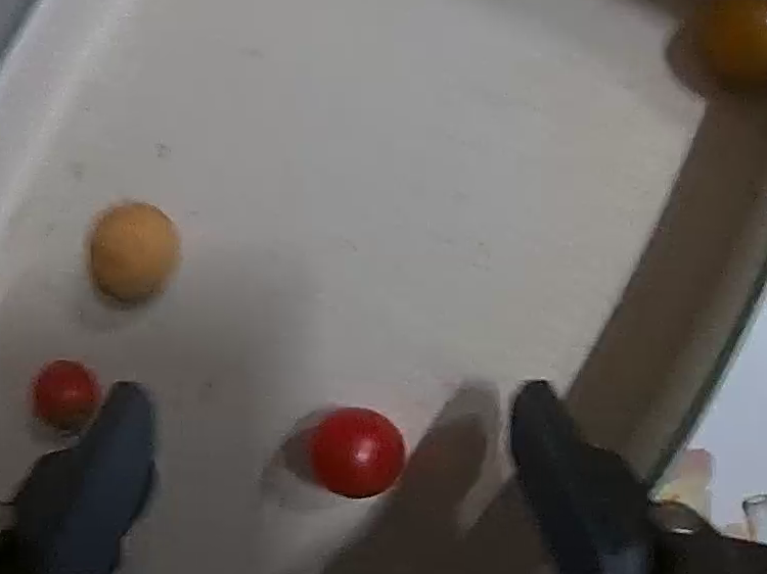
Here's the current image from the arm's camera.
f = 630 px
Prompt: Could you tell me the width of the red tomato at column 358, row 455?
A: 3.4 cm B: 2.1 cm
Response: B

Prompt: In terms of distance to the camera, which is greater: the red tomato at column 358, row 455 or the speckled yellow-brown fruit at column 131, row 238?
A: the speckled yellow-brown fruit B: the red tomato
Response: A

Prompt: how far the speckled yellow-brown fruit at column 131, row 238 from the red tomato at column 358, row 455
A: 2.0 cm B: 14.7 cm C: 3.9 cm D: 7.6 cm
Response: D

